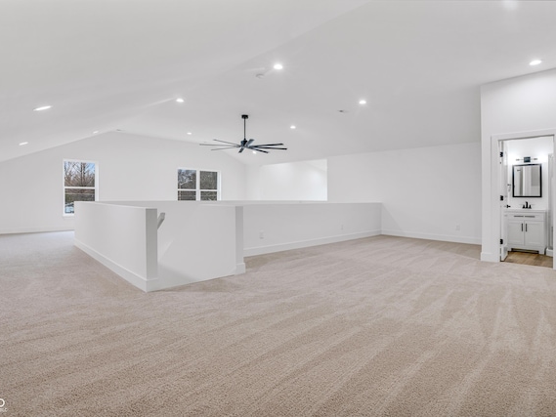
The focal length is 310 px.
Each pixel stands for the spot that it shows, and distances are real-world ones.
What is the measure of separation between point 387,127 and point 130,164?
7.96 m

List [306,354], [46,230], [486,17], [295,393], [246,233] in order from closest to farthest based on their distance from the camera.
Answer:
[295,393], [306,354], [486,17], [246,233], [46,230]

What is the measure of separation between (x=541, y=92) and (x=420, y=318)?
4.12 meters

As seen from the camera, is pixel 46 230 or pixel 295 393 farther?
pixel 46 230

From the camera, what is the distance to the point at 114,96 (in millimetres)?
3990

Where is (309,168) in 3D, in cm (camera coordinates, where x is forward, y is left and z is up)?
(1402, -141, 179)

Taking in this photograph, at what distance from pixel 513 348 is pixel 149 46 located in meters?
3.34

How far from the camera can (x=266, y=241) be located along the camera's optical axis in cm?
582

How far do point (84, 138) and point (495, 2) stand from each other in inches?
391

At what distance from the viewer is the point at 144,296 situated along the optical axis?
3.35m

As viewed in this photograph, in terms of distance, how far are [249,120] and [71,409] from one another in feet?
23.8

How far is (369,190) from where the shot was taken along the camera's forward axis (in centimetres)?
920

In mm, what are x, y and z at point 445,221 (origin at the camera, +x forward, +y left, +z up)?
(7634, -4142, -316)

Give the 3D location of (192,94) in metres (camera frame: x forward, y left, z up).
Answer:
(6.32, 1.68, 2.27)

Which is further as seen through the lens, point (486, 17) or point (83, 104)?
point (83, 104)

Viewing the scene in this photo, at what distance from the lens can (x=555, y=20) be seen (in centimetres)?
322

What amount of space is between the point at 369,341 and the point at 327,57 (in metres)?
3.79

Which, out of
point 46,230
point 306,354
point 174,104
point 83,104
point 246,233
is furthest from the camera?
point 46,230

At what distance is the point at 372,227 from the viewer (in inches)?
335

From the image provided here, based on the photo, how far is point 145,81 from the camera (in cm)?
361

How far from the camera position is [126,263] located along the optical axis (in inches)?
161

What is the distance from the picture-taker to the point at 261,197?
41.7ft

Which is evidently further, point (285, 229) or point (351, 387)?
point (285, 229)
